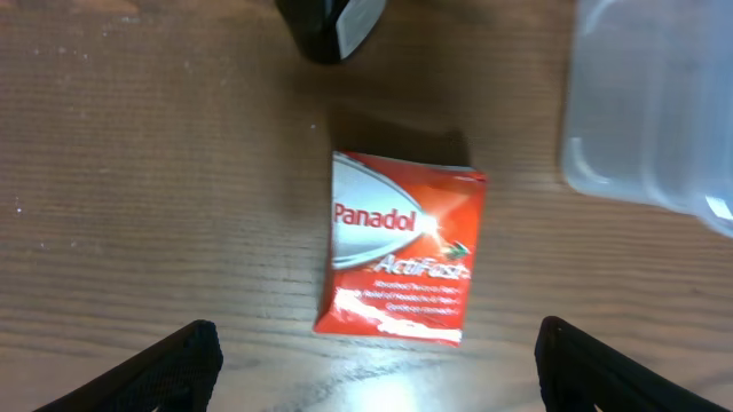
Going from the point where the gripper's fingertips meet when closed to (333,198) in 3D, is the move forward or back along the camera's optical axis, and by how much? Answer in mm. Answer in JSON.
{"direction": "forward", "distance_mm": 68}

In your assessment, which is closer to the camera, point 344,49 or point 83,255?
point 344,49

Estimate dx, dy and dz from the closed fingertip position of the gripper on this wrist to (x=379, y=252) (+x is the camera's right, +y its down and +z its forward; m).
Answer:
(0.006, -0.013, 0.069)

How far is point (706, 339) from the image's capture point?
212mm

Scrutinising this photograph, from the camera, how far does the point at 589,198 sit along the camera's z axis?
203mm

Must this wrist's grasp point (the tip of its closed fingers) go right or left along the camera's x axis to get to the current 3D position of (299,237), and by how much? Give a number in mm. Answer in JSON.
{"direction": "left", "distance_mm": 36}

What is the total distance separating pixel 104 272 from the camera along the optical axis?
197 millimetres

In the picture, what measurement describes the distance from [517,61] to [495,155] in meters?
0.05

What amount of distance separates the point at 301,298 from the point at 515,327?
12.0 centimetres

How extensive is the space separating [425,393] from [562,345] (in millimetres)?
147

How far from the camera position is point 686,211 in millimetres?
205

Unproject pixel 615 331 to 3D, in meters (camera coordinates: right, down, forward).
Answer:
(0.140, 0.071, 0.209)

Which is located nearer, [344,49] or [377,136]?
[344,49]

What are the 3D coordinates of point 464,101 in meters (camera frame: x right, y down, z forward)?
(0.050, -0.055, 0.196)

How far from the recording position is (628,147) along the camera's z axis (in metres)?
0.20

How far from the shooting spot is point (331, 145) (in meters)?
0.20

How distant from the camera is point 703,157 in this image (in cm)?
20.2

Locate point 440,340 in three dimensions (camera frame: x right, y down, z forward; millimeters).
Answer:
(33, 62, 171)

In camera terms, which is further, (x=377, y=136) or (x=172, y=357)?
(x=377, y=136)

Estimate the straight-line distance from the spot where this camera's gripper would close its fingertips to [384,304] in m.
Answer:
0.07

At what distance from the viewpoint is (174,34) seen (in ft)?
0.62

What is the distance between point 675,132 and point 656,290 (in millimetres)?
88

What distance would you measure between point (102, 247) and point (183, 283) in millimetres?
46

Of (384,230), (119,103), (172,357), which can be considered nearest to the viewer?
(172,357)

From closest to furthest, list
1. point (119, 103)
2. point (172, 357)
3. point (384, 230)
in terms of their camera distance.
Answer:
1. point (172, 357)
2. point (384, 230)
3. point (119, 103)

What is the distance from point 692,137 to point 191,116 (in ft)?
0.88

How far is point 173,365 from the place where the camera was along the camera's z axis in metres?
0.07
